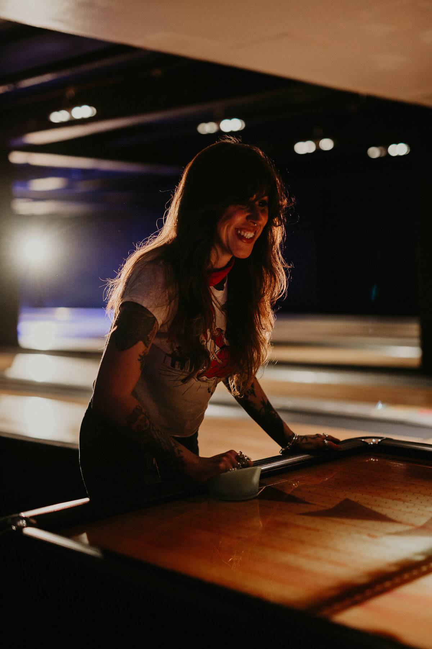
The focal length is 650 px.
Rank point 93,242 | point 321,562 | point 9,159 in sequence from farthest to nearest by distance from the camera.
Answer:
point 93,242 > point 9,159 > point 321,562

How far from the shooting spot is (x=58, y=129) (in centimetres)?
771

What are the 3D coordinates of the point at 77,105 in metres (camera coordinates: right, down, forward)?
(-1.49, -2.36, 6.98)

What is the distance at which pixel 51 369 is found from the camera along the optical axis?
909cm

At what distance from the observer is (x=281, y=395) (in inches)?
271

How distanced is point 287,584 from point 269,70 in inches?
152

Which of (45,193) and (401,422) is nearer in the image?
(401,422)

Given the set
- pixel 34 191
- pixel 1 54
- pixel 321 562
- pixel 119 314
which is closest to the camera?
pixel 321 562

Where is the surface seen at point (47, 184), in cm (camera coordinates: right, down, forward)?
(-350, -292, 1347)

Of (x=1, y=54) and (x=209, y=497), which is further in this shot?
(x=1, y=54)

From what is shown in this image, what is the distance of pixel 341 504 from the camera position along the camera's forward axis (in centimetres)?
145

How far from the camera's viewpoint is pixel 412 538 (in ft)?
4.09

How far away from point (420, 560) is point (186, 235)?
0.89 m

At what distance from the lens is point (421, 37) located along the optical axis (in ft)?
11.7

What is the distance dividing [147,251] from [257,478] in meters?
0.61

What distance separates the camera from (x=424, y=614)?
95 centimetres

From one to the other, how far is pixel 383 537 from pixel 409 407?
4.93 m

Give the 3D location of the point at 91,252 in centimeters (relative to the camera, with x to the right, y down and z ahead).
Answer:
(-323, -188, 1684)

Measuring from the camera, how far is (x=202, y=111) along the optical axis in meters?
7.97

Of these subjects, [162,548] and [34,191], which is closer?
[162,548]

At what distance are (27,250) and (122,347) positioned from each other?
1191cm

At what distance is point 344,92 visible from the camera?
6711 millimetres

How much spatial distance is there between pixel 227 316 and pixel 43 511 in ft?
2.43
